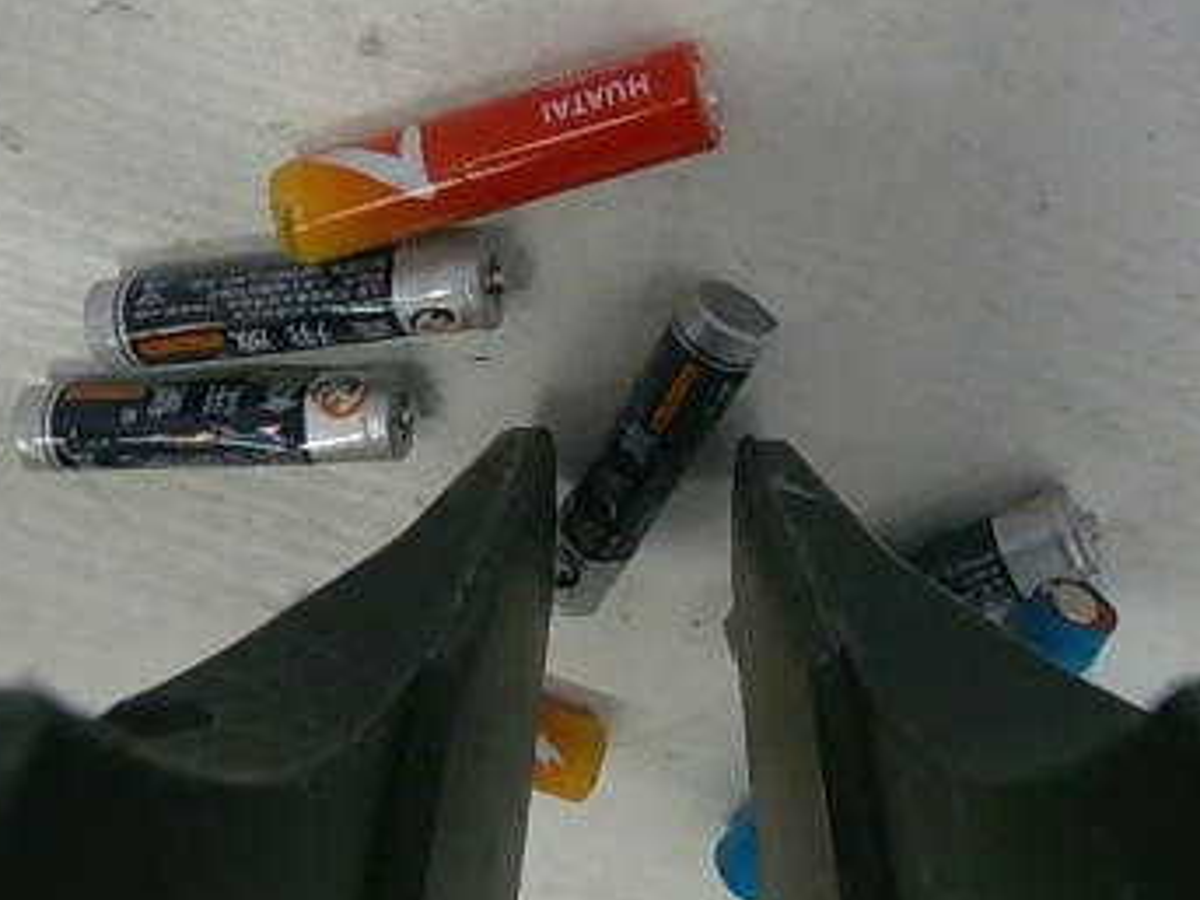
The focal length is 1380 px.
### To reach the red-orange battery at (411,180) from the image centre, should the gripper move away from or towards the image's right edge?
Away from.

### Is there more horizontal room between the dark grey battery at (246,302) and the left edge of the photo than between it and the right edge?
No.

